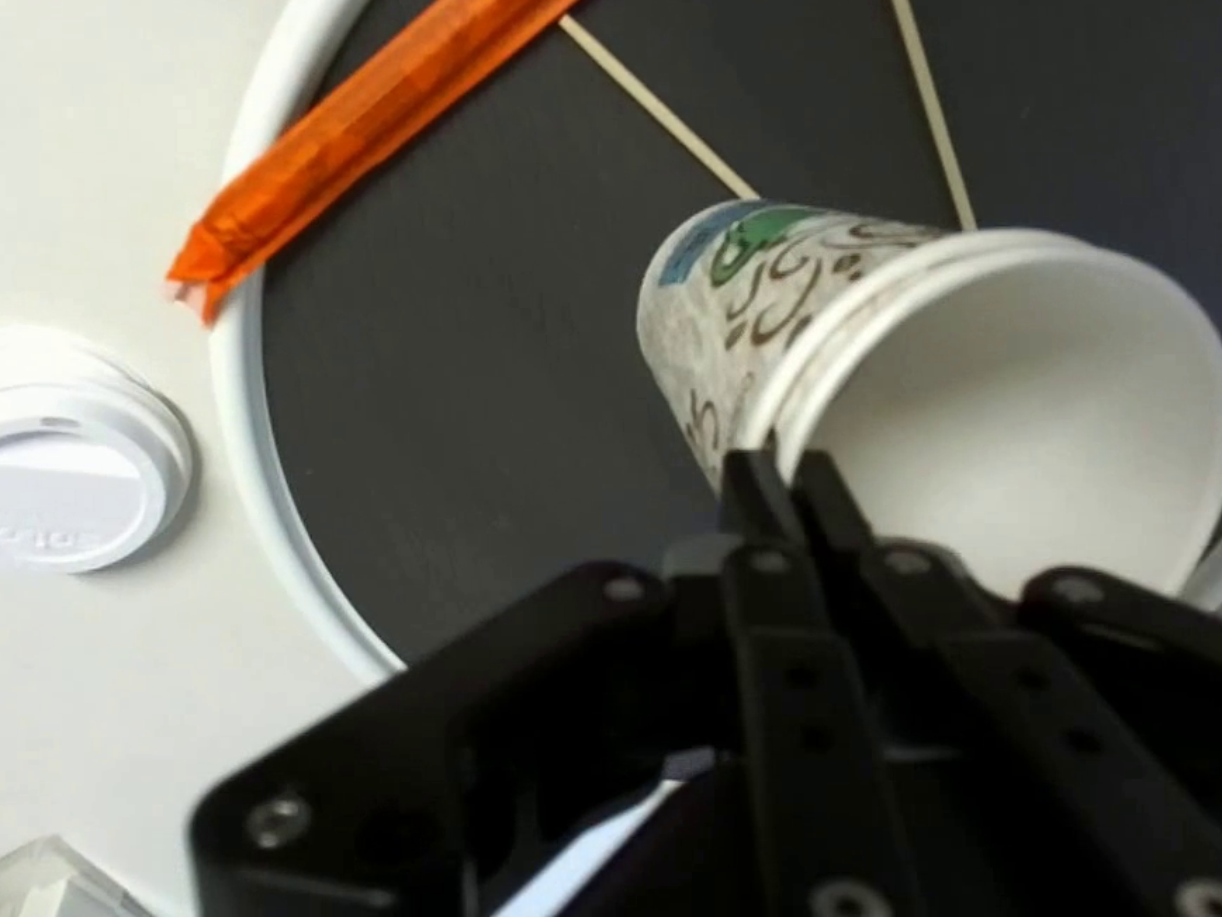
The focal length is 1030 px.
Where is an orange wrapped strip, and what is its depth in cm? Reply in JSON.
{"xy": [426, 86], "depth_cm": 31.7}
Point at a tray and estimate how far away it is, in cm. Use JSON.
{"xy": [468, 397], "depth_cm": 38.0}
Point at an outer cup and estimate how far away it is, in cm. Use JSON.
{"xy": [764, 291], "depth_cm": 20.7}
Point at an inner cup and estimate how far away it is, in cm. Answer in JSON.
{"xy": [1030, 412], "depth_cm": 22.2}
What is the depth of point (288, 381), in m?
0.368
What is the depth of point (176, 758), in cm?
46.5
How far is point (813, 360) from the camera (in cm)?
17.3
